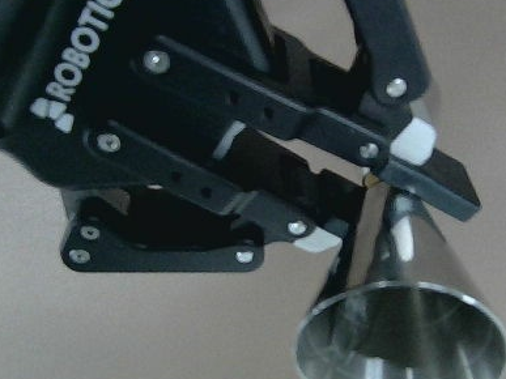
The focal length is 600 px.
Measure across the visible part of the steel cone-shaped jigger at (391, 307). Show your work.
Real span ~ 4.3 cm
Opposite edges: (329, 277), (505, 362)
Span in pixels = sqrt((505 - 329)**2 + (362 - 277)**2) = 195 px
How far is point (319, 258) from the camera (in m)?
0.391
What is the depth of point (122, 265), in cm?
17.8
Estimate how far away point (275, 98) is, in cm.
13.8
